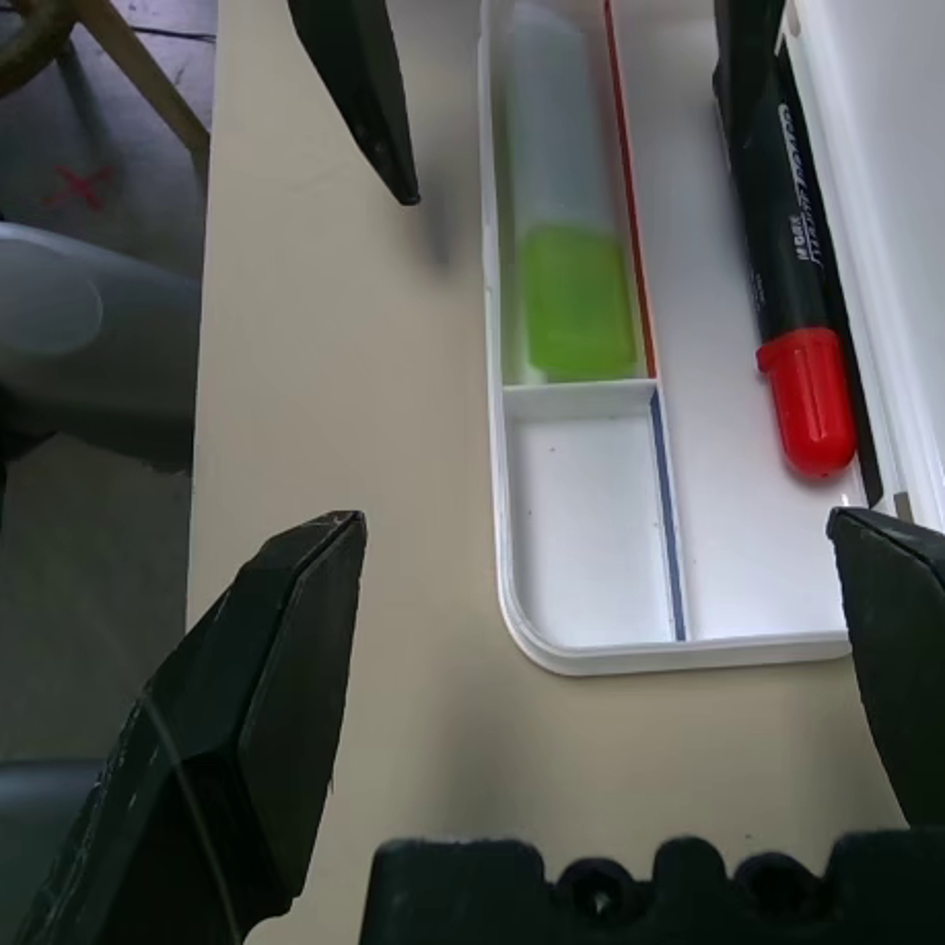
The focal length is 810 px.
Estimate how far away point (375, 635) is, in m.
0.179
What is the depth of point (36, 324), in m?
0.342
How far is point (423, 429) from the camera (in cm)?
19.6
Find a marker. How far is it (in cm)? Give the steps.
Location: (801, 355)
Edges: (747, 243), (818, 232)
Span in the image = √((818 − 747)² + (243 − 232)²) = 72 px
Real span ≈ 1.7 cm
Depth = focal length × real span / span in the image = 810 × 1.7 / 72 = 19.1 cm
